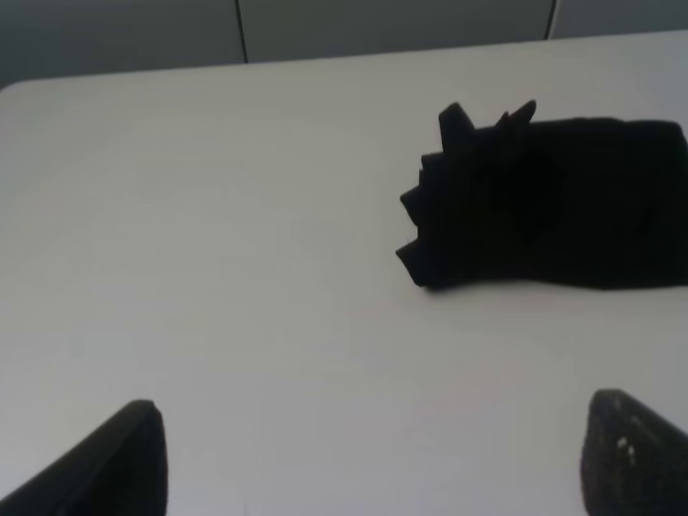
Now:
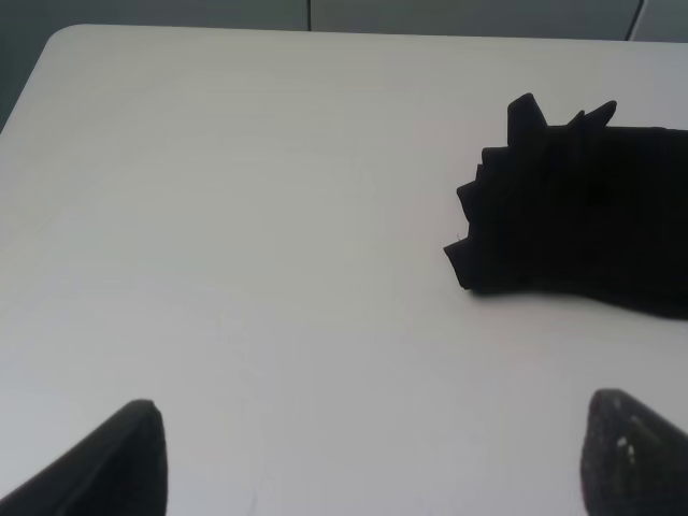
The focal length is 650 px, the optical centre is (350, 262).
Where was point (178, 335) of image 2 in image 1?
[156, 366]
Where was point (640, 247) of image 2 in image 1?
[573, 229]
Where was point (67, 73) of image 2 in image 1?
[16, 129]
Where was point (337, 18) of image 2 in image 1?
[271, 47]
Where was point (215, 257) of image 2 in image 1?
[182, 287]
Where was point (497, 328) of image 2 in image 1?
[453, 319]
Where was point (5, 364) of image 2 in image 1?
out of view
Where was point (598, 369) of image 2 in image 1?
[548, 345]
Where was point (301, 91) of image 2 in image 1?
[245, 121]
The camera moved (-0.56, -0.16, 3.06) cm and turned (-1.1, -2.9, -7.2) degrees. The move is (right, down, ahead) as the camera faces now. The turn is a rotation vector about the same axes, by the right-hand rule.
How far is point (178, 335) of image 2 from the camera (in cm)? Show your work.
Match in image 1: (156, 366)
Lens distortion: small
Without the rotation = (156, 366) rotated by (1.1, 2.9, 7.2) degrees = (181, 329)
Parallax in y = 329 - 335 = -6 px, too small to triangulate
Depth by eye ≈ 43.2 cm
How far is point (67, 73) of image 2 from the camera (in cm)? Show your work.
Match in image 1: (16, 129)
Lens distortion: small
Without the rotation = (16, 129) rotated by (1.1, 2.9, 7.2) degrees = (75, 81)
Parallax in x = 75 - 67 = 8 px, too small to triangulate
Depth by eye ≈ 59.7 cm
